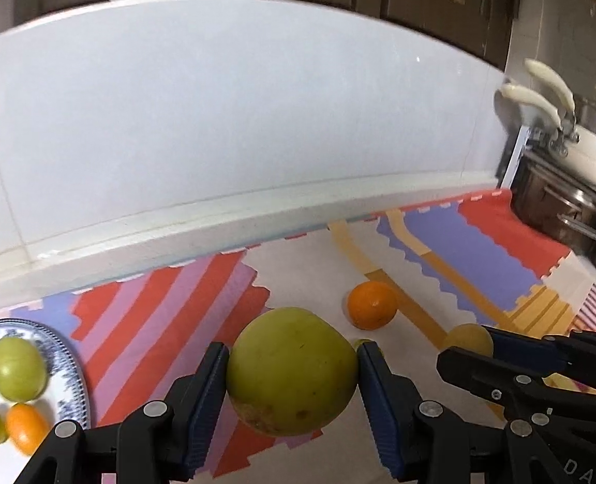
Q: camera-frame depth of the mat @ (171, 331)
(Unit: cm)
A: Depth: 23.2 cm.
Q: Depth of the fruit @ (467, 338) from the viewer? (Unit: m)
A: The fruit @ (467, 338) sits about 0.143 m away.
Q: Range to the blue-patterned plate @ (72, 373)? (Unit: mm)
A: Somewhere near 171 mm.
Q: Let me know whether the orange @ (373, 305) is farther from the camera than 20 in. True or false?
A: false
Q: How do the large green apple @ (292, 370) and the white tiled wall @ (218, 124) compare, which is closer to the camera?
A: Looks like the large green apple.
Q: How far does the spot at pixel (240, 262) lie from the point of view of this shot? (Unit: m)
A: Around 0.300 m.
